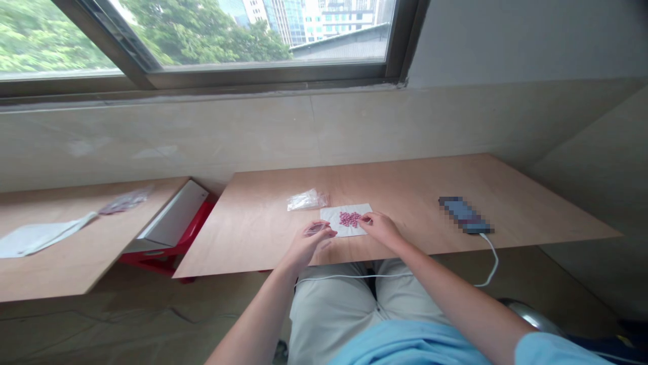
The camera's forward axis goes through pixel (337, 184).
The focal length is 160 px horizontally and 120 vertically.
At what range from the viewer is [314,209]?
562 millimetres

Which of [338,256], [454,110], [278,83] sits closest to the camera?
[338,256]

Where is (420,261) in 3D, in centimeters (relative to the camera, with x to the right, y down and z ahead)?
(17.0, 20.9, 33.9)

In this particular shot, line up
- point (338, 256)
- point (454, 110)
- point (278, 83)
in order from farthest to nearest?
point (454, 110) > point (278, 83) > point (338, 256)

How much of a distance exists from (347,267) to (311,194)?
0.315m

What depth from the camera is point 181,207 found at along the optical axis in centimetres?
64.0

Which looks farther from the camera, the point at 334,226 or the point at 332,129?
the point at 332,129

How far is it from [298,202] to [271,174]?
268mm

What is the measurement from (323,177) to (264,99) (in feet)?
1.327

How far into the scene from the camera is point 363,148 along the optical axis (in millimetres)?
709

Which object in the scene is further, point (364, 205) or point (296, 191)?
point (296, 191)

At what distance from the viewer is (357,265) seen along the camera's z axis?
520 mm

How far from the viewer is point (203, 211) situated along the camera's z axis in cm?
76.9

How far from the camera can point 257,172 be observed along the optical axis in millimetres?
742

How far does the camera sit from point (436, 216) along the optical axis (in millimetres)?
519

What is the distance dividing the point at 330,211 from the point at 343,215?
0.049 m

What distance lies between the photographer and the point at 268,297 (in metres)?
0.293

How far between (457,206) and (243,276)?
1061 millimetres

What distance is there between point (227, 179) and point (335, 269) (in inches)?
26.80

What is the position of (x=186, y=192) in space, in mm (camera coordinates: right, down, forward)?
(-625, 44, 678)

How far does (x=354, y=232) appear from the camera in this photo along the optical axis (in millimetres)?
487

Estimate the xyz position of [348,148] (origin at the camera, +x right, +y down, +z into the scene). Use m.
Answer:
(0.046, -0.204, 0.701)
